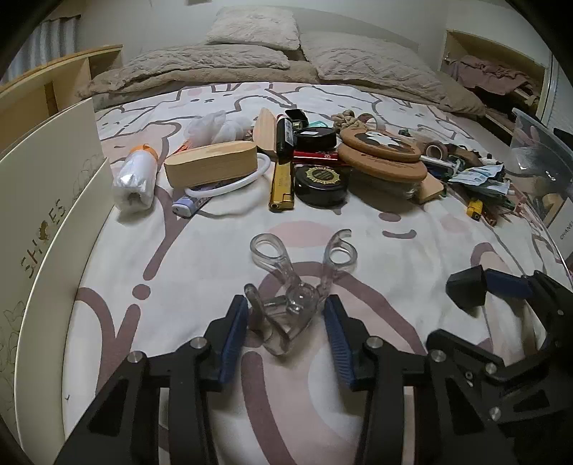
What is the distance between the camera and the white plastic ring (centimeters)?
20.0 cm, roughly.
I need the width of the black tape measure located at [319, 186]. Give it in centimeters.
I'd estimate 4.6 cm.
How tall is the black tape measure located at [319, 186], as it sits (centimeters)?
I'd say 1.6 cm.
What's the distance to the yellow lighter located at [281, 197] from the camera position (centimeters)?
Somewhere near 17.7 cm.
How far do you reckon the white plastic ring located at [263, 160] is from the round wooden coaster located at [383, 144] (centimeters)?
12.5 cm
